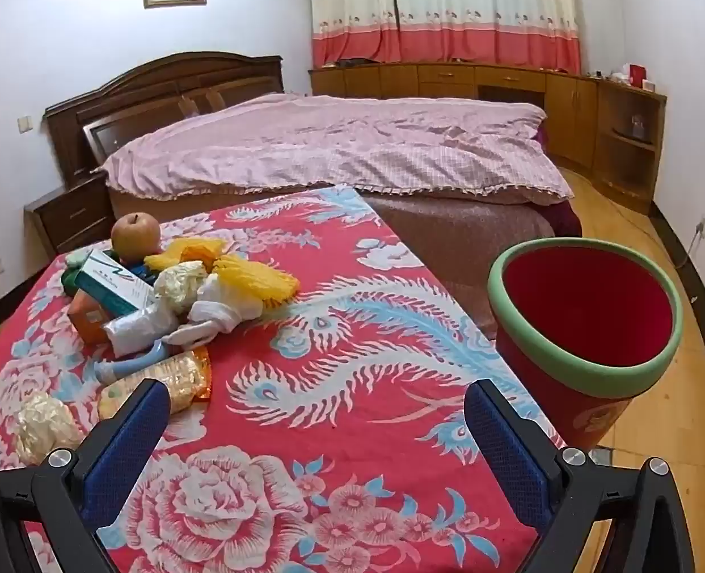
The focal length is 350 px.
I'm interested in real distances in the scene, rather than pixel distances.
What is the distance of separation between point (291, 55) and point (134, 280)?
3366 mm

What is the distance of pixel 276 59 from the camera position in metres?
2.581

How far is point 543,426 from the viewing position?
187mm

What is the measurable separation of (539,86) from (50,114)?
11.117 feet

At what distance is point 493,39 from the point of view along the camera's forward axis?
92.82 inches

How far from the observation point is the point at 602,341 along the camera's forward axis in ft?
1.370

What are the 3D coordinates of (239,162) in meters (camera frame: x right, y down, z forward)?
(-0.371, -0.414, 1.076)

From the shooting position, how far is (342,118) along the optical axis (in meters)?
1.611

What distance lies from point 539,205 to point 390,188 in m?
0.350

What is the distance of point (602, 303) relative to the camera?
1.320 feet

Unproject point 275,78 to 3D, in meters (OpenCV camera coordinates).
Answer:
(-0.640, -1.825, 2.635)

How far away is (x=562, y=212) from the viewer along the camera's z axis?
67.4 centimetres

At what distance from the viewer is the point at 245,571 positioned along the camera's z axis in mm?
129

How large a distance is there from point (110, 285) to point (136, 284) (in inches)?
1.53

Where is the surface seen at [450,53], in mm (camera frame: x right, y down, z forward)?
(946, -2112, 2614)

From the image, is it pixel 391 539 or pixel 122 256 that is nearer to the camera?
pixel 391 539

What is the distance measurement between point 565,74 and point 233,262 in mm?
2972

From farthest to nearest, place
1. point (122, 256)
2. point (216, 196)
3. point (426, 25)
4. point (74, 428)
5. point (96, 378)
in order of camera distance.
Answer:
point (426, 25) → point (216, 196) → point (122, 256) → point (96, 378) → point (74, 428)

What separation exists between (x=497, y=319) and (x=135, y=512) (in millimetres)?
338

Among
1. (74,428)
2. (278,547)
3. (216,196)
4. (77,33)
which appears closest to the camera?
(278,547)

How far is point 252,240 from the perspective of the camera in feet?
1.429

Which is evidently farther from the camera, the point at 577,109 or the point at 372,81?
the point at 372,81

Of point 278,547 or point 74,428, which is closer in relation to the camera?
point 278,547
